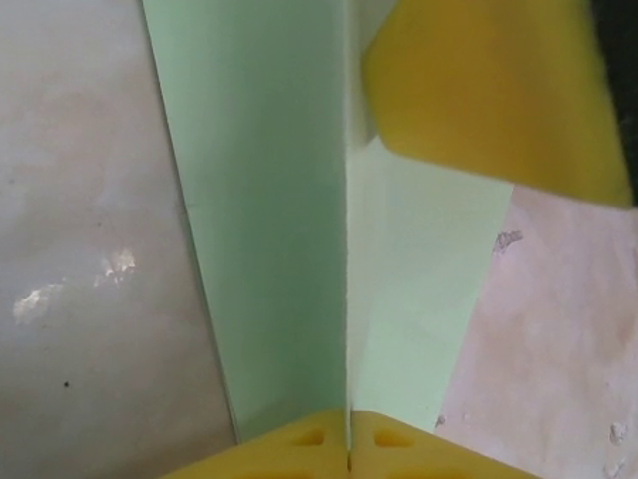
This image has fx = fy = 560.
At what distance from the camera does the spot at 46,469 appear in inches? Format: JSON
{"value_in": 2.9}
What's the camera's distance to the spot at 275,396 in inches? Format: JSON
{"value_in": 3.7}
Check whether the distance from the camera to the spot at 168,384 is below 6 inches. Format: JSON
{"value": true}
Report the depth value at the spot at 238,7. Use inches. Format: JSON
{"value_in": 4.0}
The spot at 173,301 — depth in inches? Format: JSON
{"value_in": 3.5}
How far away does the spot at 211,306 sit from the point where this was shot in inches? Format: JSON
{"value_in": 3.6}
